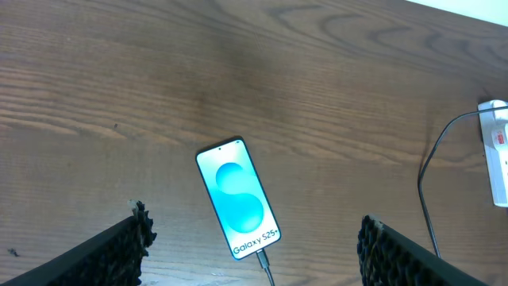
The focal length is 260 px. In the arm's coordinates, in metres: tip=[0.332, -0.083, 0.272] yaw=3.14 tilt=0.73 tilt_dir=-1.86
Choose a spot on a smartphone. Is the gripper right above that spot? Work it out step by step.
Smartphone: pixel (242, 207)
Where the gripper would land: (204, 213)
Error right in the image: about 0.052 m
Error up in the image: about 0.009 m
Image right, in the arm's axes = (cos(yaw), sin(yaw)) = (cos(3.14), sin(3.14)) = (-1.000, 0.002)
Image up, in the arm's axes = (-sin(yaw), cos(yaw)) = (-0.002, -1.000)
Move = error right * image right + error up * image up = 0.052 * (-1.000, 0.002) + 0.009 * (-0.002, -1.000) = (-0.052, -0.009) m
Target = tip + move = (0.332, -0.083) + (-0.052, -0.009) = (0.280, -0.092) m
Length of the move = sqrt((-0.052)^2 + (-0.009)^2) = 0.053 m
Lined up (within 0.02 m)? 0.053 >= 0.02, so no
